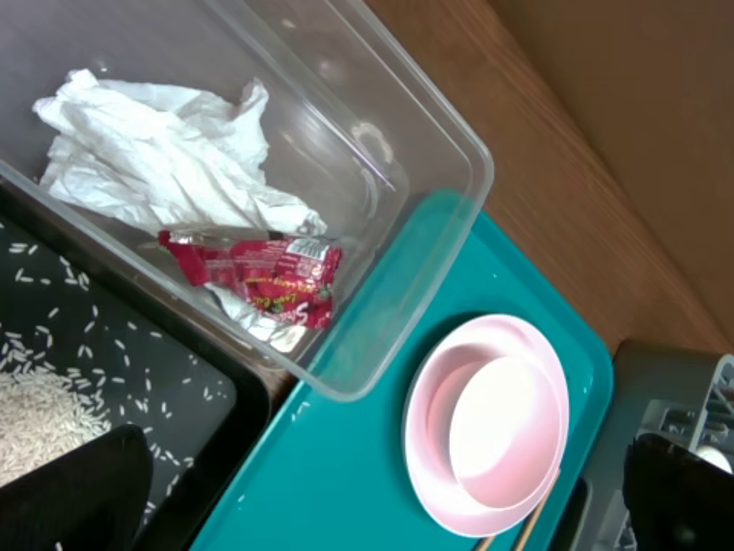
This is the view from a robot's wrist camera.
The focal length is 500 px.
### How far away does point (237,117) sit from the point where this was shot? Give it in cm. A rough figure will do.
30 cm

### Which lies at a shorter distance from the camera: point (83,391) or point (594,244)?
Point (83,391)

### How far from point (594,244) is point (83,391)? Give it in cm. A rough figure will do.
48 cm

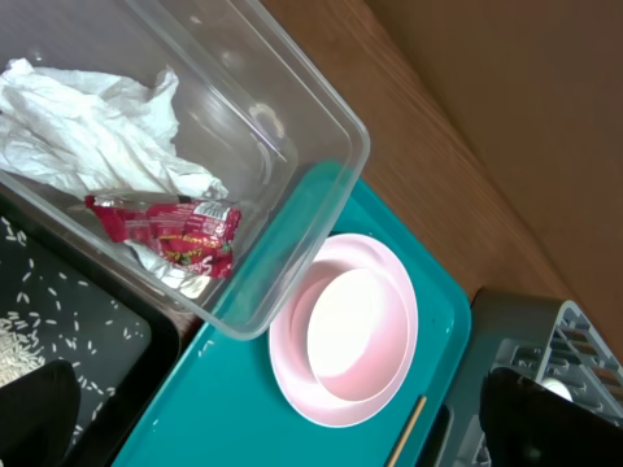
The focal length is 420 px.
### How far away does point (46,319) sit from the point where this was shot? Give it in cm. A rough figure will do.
28 cm

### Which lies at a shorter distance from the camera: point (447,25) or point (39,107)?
Point (39,107)

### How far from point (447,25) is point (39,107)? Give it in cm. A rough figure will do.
40 cm

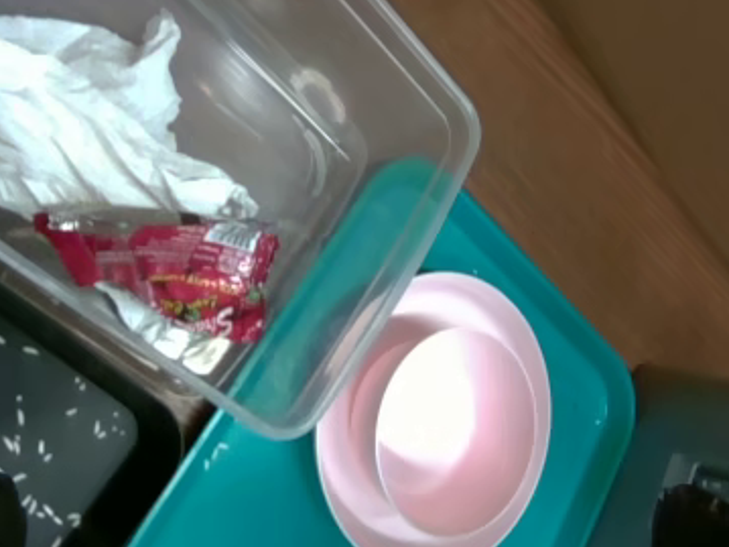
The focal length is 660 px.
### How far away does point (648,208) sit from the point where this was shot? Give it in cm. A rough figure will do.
58 cm

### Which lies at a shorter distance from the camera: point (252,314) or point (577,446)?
Point (252,314)

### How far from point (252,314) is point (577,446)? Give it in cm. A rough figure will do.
30 cm

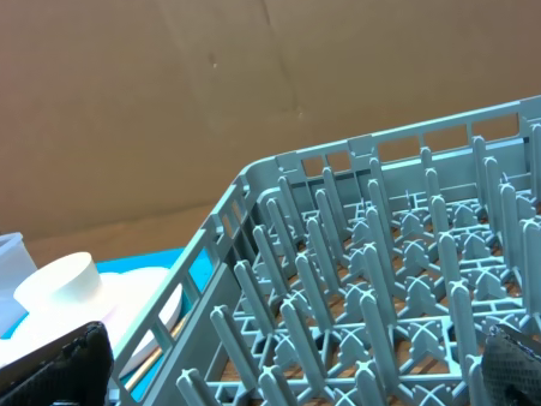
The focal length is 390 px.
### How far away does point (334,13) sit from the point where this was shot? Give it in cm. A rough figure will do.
51 cm

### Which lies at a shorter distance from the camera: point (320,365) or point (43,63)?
Point (320,365)

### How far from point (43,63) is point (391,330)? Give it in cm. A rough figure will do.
69 cm

